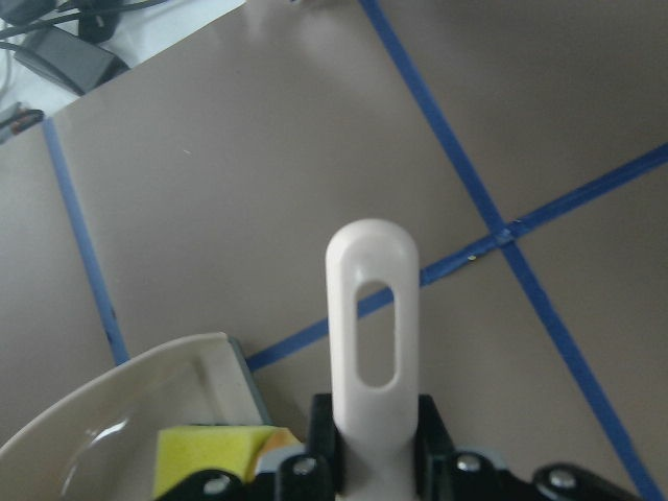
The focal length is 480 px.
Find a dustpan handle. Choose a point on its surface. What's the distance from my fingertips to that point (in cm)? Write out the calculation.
Where the fingertips would meet: at (372, 426), depth ≈ 16.0 cm
Dustpan handle: at (372, 249), depth ≈ 13.2 cm
Ahead = object depth − fingertip depth = 13.2 − 16.0 = -2.8 cm
Right of the fingertips ≈ -0.2 cm
Down from the fingertips ≈ -5.8 cm
Distance = √(ahead² + right² + down²) = √((-2.8)² + (-0.2)² + (-5.8)²) = 6.4 cm
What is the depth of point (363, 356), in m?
0.285
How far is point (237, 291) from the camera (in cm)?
30.8
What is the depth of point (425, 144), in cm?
30.3
